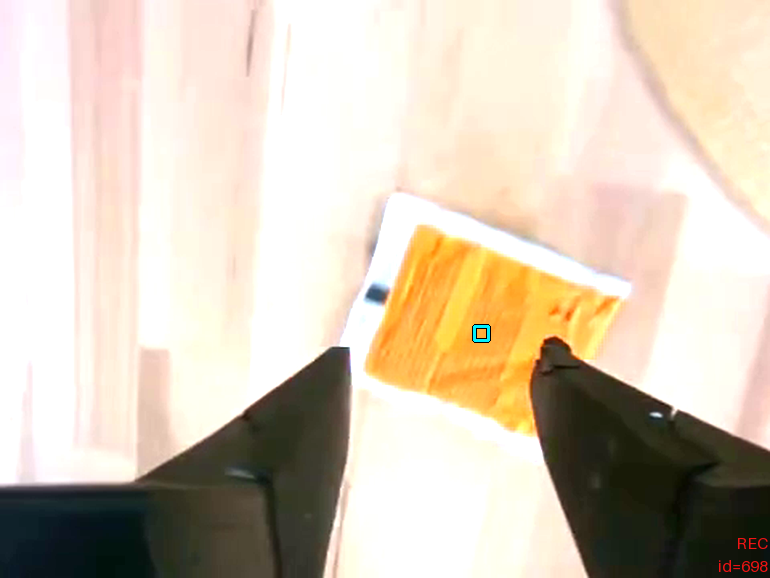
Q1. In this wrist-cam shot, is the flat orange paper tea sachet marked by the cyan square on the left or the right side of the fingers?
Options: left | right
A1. right

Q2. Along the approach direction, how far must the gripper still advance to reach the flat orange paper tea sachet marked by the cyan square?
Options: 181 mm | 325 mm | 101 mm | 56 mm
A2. 56 mm

